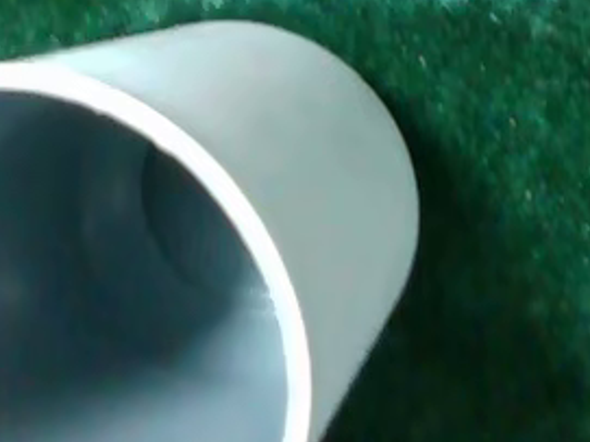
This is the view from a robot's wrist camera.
Prompt: Check whether the distance from the camera to the cup at (55,358) is below 100 mm.
Response: no

Prompt: If I'm looking through this camera, how far away is the spot at (125,29)? Answer in millimeters. Just the number.
Response: 256

Prompt: Which is farther from the spot the photo was taken from, the spot at (168,438) or the spot at (345,419)?
Response: spot at (345,419)

Prompt: What's the distance to the spot at (560,212) from the camera position? Answer in millimeters. Just the number.
Response: 243

